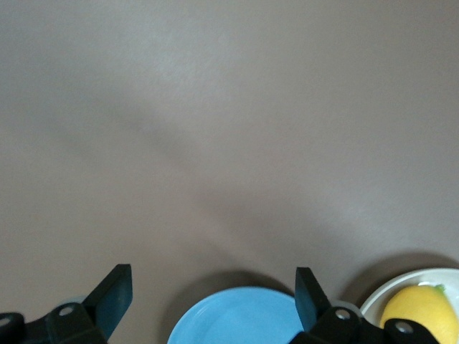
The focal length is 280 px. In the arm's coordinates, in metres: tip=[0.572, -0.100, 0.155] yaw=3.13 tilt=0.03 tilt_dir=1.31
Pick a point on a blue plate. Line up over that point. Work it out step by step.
Blue plate: at (244, 314)
Where the gripper would land: (223, 213)
Offset right in the picture ≈ 0.023 m
Offset up in the picture ≈ -0.125 m
Picture right, in the arm's axes = (cos(yaw), sin(yaw)) = (cos(3.13), sin(3.13)) = (-1.000, 0.012)
Picture up, in the arm's axes = (-sin(yaw), cos(yaw)) = (-0.012, -1.000)
Move = offset right * picture right + offset up * picture up = 0.023 * (-1.000, 0.012) + (-0.125) * (-0.012, -1.000) = (-0.021, 0.125) m
Target = tip + move = (0.572, -0.100) + (-0.021, 0.125) = (0.551, 0.025) m
Distance to move = sqrt((-0.021)^2 + 0.125^2) = 0.127 m
Lined up to begin with (within 0.02 m)? 0.127 >= 0.02, so no
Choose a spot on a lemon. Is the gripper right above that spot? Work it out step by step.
Lemon: at (424, 304)
Where the gripper would land: (223, 213)
Offset right in the picture ≈ 0.209 m
Offset up in the picture ≈ -0.091 m
Picture right, in the arm's axes = (cos(yaw), sin(yaw)) = (cos(3.13), sin(3.13)) = (-1.000, 0.012)
Picture up, in the arm's axes = (-sin(yaw), cos(yaw)) = (-0.012, -1.000)
Move = offset right * picture right + offset up * picture up = 0.209 * (-1.000, 0.012) + (-0.091) * (-0.012, -1.000) = (-0.208, 0.094) m
Target = tip + move = (0.572, -0.100) + (-0.208, 0.094) = (0.364, -0.006) m
Distance to move = sqrt((-0.208)^2 + 0.094^2) = 0.228 m
Lined up (within 0.02 m)? 0.228 >= 0.02, so no
